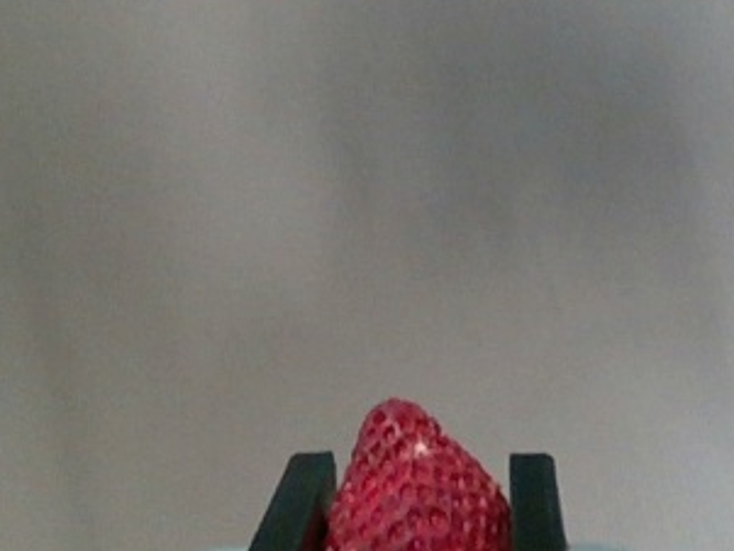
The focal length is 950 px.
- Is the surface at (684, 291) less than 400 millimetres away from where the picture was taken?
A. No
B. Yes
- B.
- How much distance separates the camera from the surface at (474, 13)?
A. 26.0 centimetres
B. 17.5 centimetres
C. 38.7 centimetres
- A.
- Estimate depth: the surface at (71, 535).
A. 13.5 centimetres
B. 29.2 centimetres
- B.
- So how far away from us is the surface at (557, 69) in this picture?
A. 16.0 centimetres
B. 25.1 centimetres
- B.
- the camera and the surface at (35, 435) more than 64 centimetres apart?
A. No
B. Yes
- A.
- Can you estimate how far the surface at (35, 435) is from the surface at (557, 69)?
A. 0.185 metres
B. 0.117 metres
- A.
